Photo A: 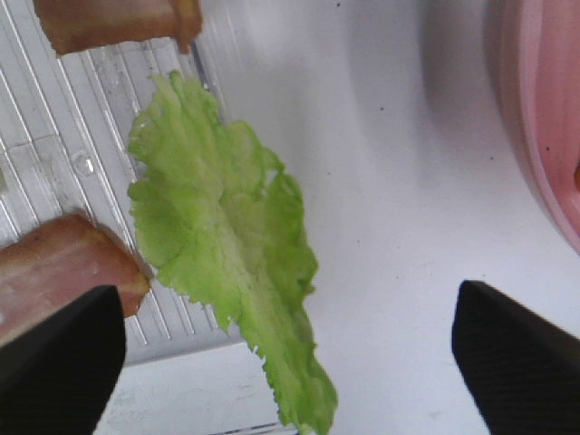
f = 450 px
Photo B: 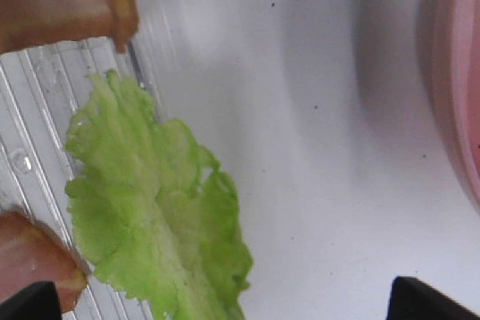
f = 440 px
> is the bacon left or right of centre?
left
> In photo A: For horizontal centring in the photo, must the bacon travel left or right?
right
